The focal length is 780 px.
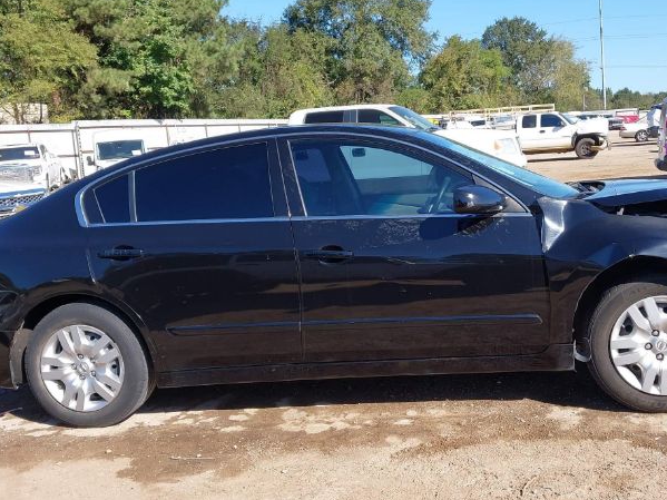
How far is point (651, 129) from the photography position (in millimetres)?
37578

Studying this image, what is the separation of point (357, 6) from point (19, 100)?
39061mm

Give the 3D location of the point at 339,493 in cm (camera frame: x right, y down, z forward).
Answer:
(3, 113, 362)

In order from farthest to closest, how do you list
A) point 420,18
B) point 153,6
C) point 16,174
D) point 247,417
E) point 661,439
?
point 420,18
point 153,6
point 16,174
point 247,417
point 661,439

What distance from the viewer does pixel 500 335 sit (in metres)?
4.21

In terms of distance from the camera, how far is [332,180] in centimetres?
447

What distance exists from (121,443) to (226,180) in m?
1.59

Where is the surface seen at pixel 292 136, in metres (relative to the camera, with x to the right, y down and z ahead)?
(-0.24, -0.66, 4.54)

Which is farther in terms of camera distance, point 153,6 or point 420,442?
point 153,6

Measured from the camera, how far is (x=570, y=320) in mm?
4144

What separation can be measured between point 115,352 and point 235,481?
1187 millimetres

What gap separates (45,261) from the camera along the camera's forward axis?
15.1 feet

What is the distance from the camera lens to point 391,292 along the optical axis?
13.8ft

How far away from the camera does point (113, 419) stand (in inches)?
182

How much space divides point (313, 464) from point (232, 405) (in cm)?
109

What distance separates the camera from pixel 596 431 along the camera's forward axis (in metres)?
4.00

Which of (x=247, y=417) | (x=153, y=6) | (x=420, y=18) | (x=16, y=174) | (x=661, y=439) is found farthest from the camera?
(x=420, y=18)

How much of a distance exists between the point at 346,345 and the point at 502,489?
120 cm

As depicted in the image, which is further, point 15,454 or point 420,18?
point 420,18

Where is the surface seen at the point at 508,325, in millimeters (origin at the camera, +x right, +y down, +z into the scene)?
(951, 412, 4192)

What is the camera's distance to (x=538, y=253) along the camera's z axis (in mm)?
4127

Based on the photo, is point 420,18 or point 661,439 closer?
point 661,439

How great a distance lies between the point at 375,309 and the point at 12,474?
208 cm
